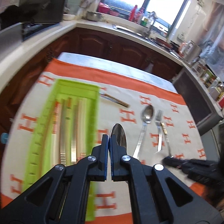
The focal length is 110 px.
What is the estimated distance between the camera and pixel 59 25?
0.426m

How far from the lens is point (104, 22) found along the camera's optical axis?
36.76 inches

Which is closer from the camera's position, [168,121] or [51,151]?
[51,151]

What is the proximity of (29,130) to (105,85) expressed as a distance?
0.903ft

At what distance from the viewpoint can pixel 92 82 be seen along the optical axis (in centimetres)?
34.4

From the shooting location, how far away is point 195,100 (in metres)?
0.711

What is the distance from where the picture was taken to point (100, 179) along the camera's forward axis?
69 millimetres

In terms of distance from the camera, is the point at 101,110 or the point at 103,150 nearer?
the point at 103,150

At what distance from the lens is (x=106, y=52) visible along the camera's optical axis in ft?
2.668

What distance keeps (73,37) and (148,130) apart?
2.847ft

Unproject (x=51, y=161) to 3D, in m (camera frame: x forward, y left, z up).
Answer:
(0.168, 0.118, -0.099)

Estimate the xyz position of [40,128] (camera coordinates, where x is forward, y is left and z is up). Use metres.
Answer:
(0.174, 0.142, -0.035)

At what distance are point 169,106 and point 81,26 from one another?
821mm

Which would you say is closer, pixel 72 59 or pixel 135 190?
pixel 135 190

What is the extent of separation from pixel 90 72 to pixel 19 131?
308mm

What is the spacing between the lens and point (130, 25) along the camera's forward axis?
1.000 m

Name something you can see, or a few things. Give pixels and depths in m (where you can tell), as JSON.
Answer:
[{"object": "steel spoon", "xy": [118, 136]}, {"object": "green tray", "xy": [71, 124], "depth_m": 0.233}]

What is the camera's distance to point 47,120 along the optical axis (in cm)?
20.6
